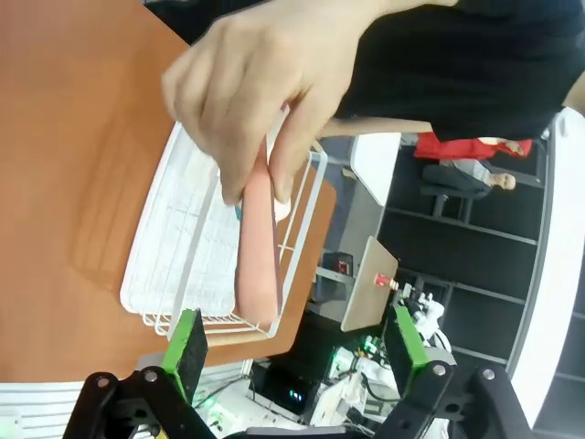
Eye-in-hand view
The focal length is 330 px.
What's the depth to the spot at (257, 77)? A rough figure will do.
18 centimetres

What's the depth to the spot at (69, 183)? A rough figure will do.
38 centimetres

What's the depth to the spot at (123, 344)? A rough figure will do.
50 centimetres

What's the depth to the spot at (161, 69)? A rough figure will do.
46 centimetres

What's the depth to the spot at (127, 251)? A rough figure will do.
49 centimetres

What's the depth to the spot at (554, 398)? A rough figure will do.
284 centimetres

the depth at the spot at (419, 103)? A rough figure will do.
52 centimetres

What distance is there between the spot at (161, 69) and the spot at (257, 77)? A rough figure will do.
38 centimetres

